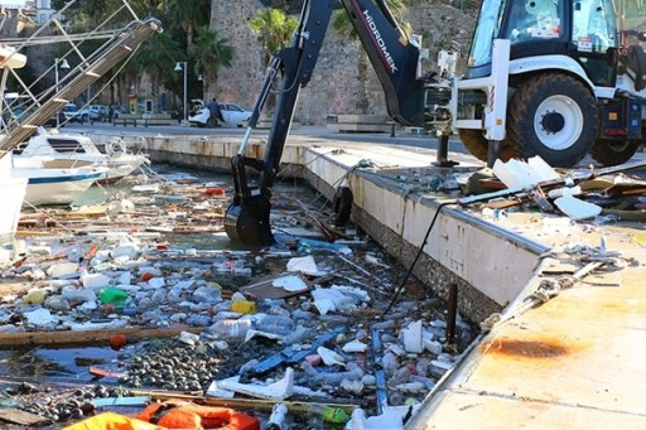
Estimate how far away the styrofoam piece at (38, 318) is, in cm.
671.3
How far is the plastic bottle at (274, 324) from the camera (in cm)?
631.2
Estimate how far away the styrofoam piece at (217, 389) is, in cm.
479.3
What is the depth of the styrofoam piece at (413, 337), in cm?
554.3
